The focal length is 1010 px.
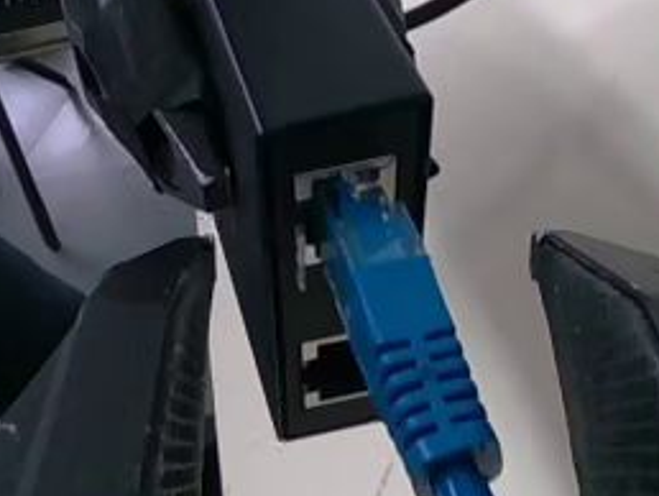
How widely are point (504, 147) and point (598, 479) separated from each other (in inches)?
7.96

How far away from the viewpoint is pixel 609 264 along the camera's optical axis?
8.9cm

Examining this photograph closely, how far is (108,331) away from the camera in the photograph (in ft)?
0.252

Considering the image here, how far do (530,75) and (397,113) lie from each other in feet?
0.627

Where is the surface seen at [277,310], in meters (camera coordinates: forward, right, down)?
(0.128, -0.007, 0.008)

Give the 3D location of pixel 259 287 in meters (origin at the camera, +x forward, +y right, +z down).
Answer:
(0.130, -0.009, 0.005)

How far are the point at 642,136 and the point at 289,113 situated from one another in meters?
0.169

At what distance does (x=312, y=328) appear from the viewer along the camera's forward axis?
0.131 metres

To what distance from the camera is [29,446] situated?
0.220 ft

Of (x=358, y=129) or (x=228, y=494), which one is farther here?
(x=228, y=494)

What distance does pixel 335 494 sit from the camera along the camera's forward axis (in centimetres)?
24.1

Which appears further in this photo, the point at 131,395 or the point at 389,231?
the point at 389,231

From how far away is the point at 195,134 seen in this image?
0.130 meters

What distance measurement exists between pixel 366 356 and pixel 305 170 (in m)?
0.026

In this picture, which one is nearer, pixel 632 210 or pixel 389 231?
pixel 389 231

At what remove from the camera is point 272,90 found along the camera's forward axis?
0.114 meters

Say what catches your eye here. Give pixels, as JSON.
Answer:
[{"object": "blue Ethernet cable", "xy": [427, 382]}]

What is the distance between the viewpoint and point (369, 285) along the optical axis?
3.98 inches
